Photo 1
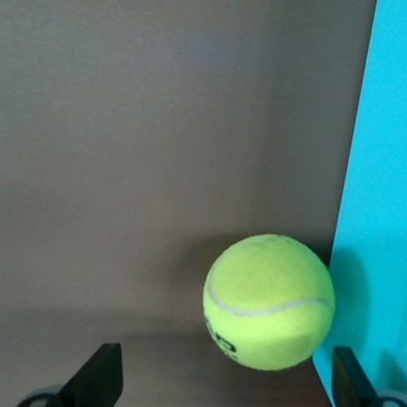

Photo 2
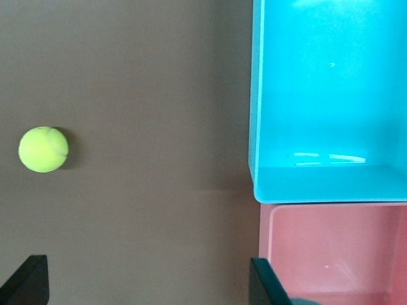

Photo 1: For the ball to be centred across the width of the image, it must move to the left.
